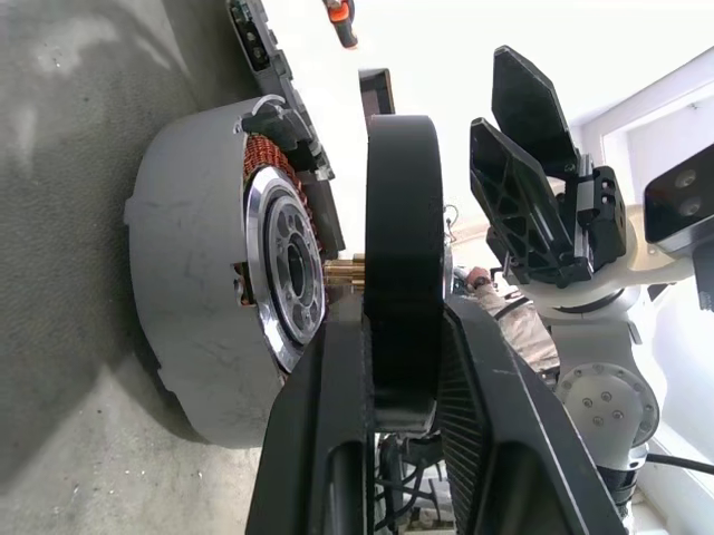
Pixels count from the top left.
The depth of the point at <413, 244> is 8.5 cm.
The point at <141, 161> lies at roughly 11.4 cm from the camera.
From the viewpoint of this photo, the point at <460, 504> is 7.1 cm away.
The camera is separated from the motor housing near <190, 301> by 9.5 cm.
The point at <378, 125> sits 10.0 cm from the camera.
